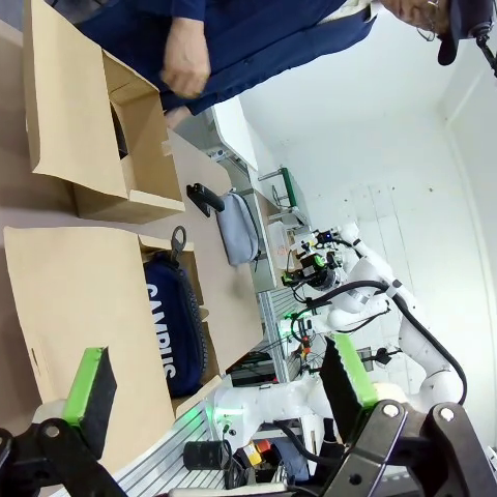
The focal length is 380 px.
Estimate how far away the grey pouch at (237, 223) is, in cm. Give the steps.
Physical size: about 22.1 cm
Edges: (229, 193), (247, 262)
Size in the image = sqrt((247 - 229)^2 + (262 - 193)^2) = 71 px
Depth = focal length * physical size / size in the image = 380 * 22.1 / 71 = 118.3 cm
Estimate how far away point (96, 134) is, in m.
0.42
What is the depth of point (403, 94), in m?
2.85
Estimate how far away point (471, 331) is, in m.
2.89
